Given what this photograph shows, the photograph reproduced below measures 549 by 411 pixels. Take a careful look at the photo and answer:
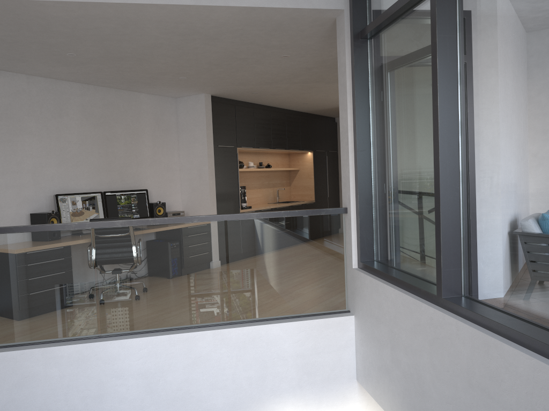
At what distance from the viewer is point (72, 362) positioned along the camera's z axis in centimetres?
353

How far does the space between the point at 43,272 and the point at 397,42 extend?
10.1ft

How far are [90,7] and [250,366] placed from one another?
9.90 feet

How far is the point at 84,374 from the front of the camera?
140 inches

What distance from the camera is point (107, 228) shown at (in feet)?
11.9

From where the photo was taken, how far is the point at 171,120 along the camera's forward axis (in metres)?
7.49

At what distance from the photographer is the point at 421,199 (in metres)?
3.11

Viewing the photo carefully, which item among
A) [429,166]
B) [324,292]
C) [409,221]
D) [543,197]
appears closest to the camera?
[543,197]

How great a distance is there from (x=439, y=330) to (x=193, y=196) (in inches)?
213

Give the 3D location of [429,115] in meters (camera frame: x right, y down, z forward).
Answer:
(0.96, -0.56, 2.95)

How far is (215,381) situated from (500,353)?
7.58 ft

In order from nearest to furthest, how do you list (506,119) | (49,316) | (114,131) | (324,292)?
(506,119), (49,316), (324,292), (114,131)

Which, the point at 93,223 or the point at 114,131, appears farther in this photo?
the point at 114,131

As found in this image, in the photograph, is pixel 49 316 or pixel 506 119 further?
pixel 49 316

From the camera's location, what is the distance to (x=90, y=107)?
6.27m

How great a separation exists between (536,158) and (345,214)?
204 centimetres

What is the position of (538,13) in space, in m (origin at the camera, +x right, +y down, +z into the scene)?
(1.13, -0.83, 2.04)

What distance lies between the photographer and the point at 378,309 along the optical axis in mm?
3454

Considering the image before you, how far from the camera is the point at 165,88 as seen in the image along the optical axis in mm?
6704

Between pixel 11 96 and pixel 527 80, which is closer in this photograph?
pixel 527 80

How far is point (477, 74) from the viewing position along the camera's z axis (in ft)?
8.08

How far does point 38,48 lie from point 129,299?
8.67 feet

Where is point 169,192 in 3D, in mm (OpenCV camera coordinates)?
(-1644, -198, 7455)
